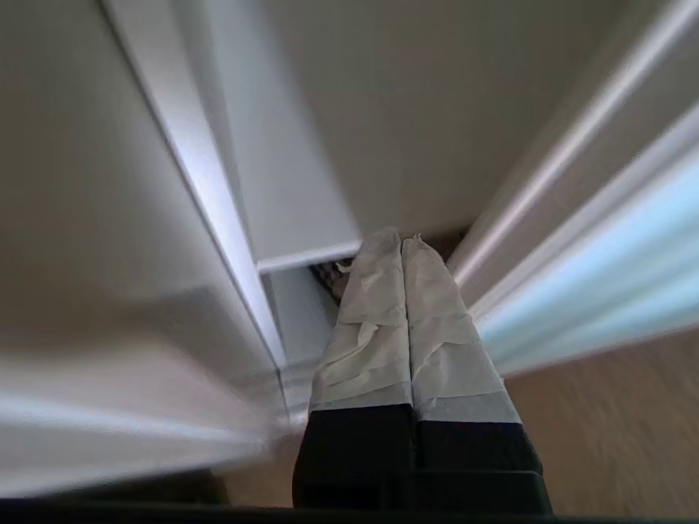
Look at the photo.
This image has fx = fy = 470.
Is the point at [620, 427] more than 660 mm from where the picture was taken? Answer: Yes.
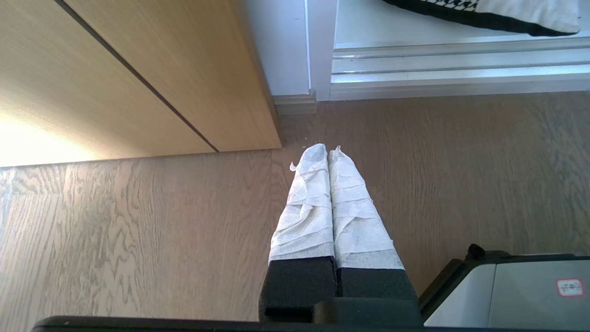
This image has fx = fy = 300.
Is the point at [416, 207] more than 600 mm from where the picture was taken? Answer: Yes.
